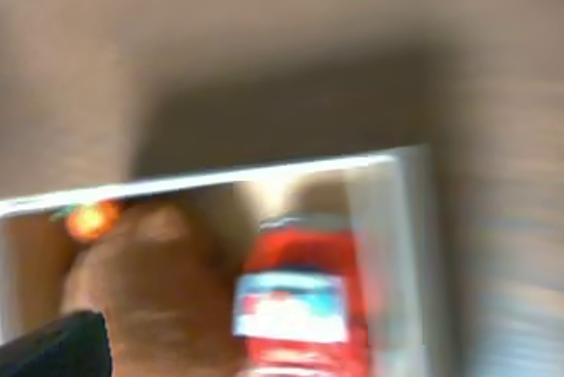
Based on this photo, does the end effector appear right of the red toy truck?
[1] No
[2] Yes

[2]

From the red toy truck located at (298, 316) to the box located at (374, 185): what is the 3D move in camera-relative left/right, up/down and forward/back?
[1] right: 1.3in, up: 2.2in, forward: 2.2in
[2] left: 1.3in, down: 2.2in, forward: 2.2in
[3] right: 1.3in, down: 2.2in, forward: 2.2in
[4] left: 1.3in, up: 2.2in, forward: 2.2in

[1]

